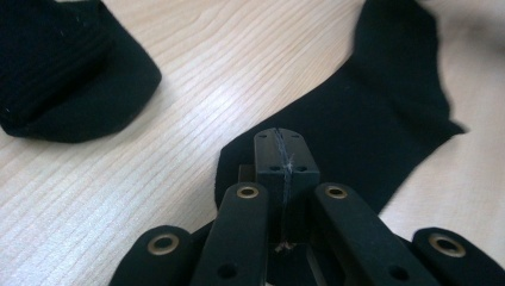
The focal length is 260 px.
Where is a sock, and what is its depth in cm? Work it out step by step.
Pixel: (369, 131)
Endpoints: (307, 94), (400, 184)
Size in the image = sqrt((400 - 307)^2 + (184 - 94)^2) = 129 px
Real size: about 8.0 cm
Depth = focal length * real size / size in the image = 260 * 8.0 / 129 = 16.1 cm
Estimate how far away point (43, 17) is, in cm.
13.2
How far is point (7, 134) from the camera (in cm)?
11.9
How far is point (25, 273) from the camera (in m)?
0.102
